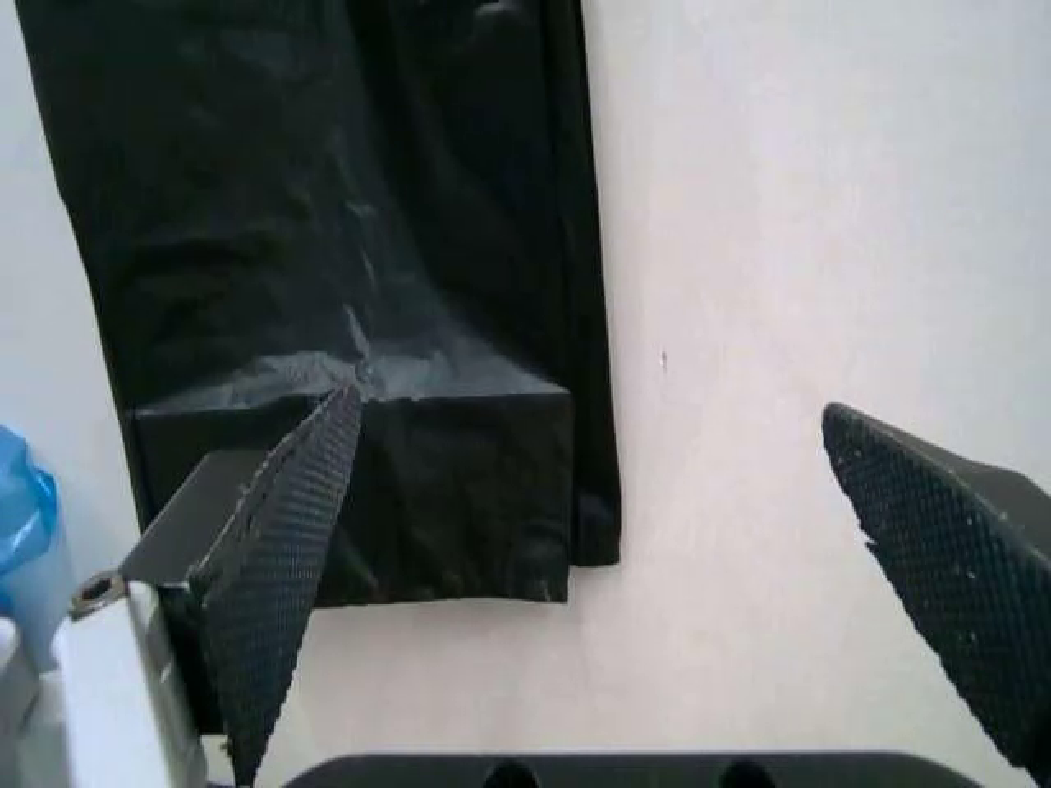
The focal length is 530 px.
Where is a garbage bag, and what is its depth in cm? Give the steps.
Pixel: (325, 196)
Endpoints: (96, 315), (599, 276)
Span in the image = √((599 - 96)² + (315 - 276)²) = 505 px
Actual span ≈ 33.6 cm
Depth = focal length · actual span / span in the image = 530 · 33.6 / 505 = 35.3 cm
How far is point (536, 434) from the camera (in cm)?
39.0
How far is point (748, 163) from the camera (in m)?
0.342
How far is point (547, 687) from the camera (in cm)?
49.2
